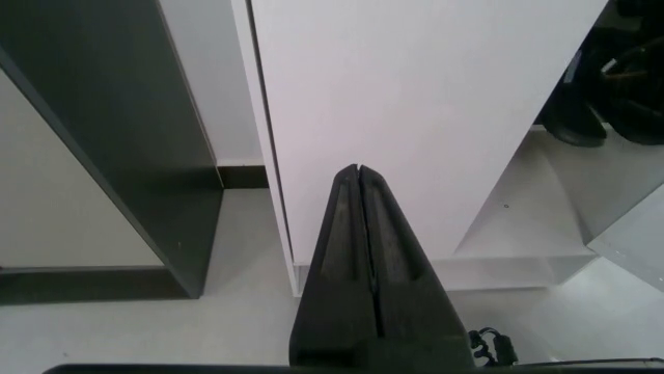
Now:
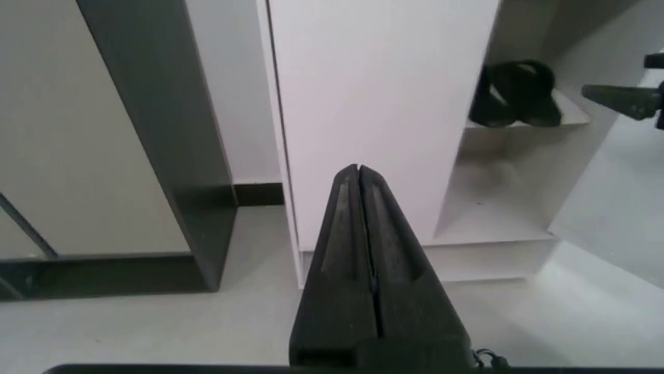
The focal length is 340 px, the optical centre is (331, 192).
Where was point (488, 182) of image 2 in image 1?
[519, 178]
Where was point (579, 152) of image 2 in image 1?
[653, 165]
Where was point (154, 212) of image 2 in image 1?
[112, 227]
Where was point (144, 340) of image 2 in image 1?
[119, 353]
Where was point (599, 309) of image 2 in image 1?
[626, 325]
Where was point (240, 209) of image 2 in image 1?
[226, 192]
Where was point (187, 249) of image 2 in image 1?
[160, 261]
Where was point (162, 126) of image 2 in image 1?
[109, 123]
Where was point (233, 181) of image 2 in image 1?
[218, 163]
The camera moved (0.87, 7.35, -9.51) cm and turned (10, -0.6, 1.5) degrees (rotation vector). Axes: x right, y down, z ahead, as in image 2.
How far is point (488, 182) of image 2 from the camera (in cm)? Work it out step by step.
In image 1: (519, 178)
Lens distortion: small
With the camera's turn undone = (519, 178) rotated by (-10, 0.6, -1.5) degrees = (525, 233)
Shift in y = 233 - 182 = 51 px
Pixels from centre = 233 - 192 = 41 px
Depth = (focal length * move down - pixels from centre * move ahead) / shift = (340 * 7.35 - 41 * (-9.51)) / 51 = (2499 - (-389.91)) / 51 = 2888.91 / 51 = 56.6 cm
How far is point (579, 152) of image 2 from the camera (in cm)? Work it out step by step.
In image 1: (653, 165)
Lens distortion: small
With the camera's turn undone = (653, 165) rotated by (-10, 0.6, -1.5) degrees = (660, 216)
Shift in x = 660 - 579 = 81 px
Pixels from centre = 660 - 331 = 329 px
Depth = (focal length * move right - pixels from centre * move ahead) / shift = (340 * 0.87 - 329 * (-9.51)) / 81 = (295.8 - (-3128.79)) / 81 = 3424.59 / 81 = 42.3 cm
